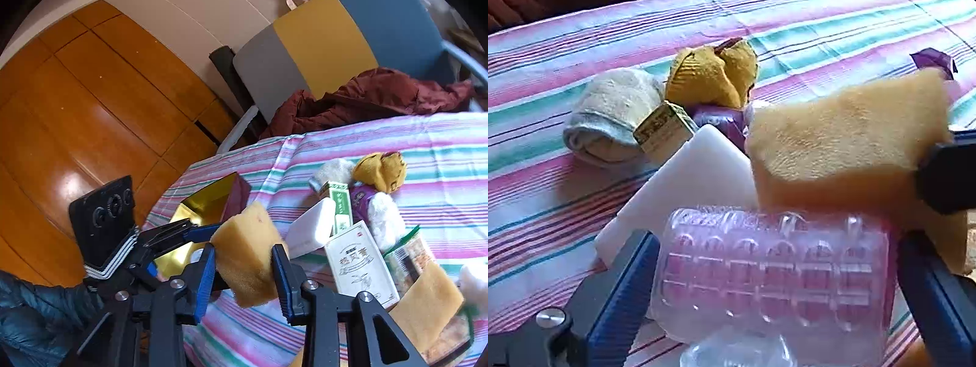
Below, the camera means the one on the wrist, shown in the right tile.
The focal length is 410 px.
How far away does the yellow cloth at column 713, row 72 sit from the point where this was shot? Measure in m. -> approximately 0.293 m
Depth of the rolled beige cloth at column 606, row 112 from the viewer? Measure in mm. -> approximately 244 mm
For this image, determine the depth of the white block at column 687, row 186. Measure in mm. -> approximately 206 mm
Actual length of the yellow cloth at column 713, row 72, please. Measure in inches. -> approximately 2.6 in
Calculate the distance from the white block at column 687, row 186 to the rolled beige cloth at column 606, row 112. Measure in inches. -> approximately 3.2 in
